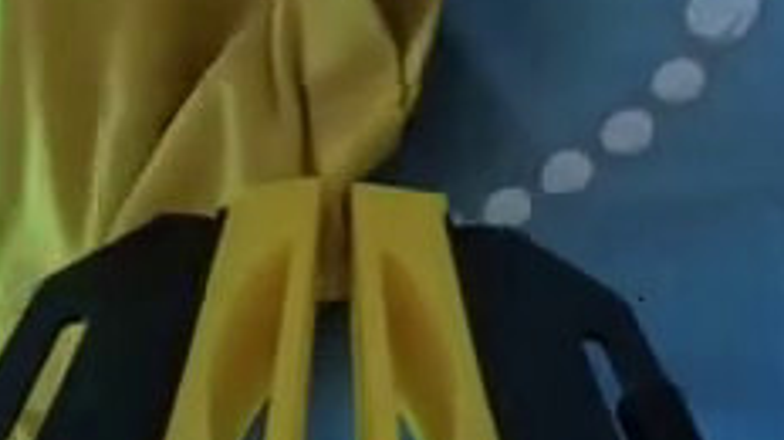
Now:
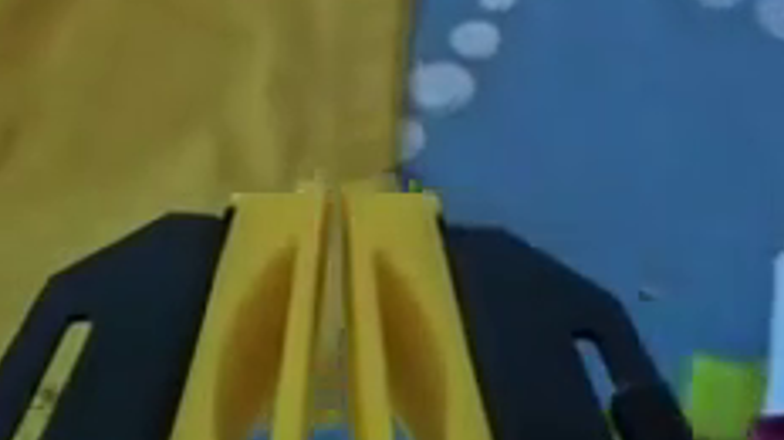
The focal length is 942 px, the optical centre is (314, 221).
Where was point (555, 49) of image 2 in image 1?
out of view
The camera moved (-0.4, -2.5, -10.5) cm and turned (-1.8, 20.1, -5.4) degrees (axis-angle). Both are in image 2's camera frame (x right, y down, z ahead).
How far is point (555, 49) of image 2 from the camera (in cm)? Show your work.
Match in image 1: out of view, so can't triangulate
Estimated depth ≈ 34.2 cm
